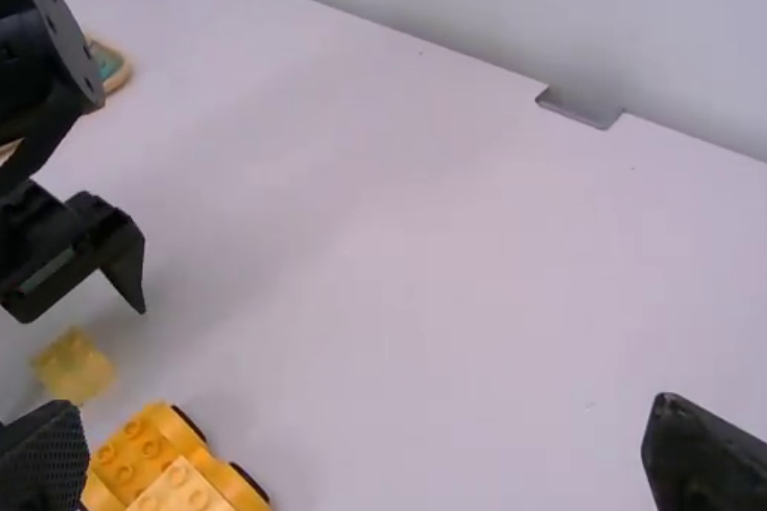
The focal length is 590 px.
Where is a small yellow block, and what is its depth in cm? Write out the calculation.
Pixel: (70, 366)
Edge pixels: (51, 343), (95, 396)
Span in the image = √((95 - 51)² + (396 - 343)²) = 69 px
Real span ≈ 3.9 cm
Depth = focal length · real span / span in the image = 590 · 3.9 / 69 = 33.3 cm
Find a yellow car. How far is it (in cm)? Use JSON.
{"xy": [183, 507], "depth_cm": 25.1}
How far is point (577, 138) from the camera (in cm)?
44.8
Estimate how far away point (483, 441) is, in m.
0.30
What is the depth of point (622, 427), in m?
0.29
